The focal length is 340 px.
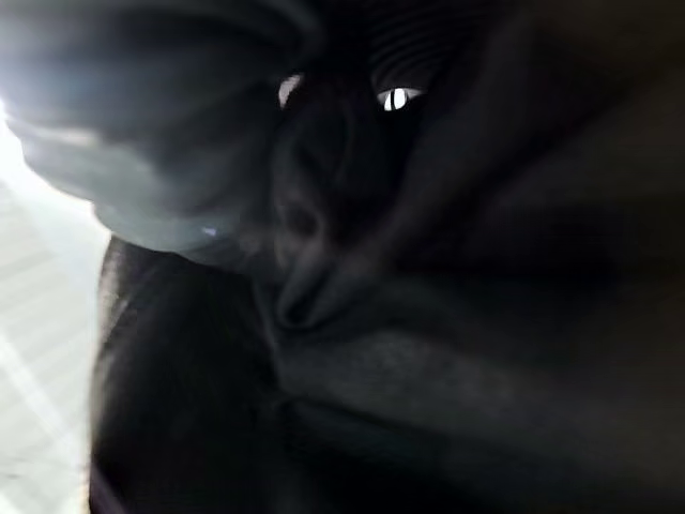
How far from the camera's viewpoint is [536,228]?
0.065 meters

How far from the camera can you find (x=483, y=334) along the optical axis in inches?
2.47

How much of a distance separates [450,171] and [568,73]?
0.028m

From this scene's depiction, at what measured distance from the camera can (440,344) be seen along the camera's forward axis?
0.064 m

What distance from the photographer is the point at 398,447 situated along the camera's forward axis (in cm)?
6.7

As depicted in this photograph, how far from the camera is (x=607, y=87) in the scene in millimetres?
64

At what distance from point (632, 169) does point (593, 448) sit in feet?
0.174

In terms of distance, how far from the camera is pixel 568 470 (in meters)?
0.069

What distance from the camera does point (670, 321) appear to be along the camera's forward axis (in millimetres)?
52

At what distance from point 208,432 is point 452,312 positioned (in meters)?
0.055

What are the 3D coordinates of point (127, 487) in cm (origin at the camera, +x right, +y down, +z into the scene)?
(-3.8, 4.1, 6.5)

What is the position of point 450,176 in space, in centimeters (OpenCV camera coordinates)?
(2.7, -2.1, 7.3)

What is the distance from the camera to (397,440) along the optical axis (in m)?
0.067

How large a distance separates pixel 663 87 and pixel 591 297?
0.132 feet

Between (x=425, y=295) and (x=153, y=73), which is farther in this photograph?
(x=425, y=295)

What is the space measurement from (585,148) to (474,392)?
51 millimetres

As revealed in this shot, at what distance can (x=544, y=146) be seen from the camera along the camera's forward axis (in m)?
0.067

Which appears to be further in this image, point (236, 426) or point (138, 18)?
point (236, 426)

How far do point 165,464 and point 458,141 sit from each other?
0.089 metres

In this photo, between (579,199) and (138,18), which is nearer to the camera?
(138,18)

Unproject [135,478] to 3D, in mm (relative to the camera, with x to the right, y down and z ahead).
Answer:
(-37, 40, 65)
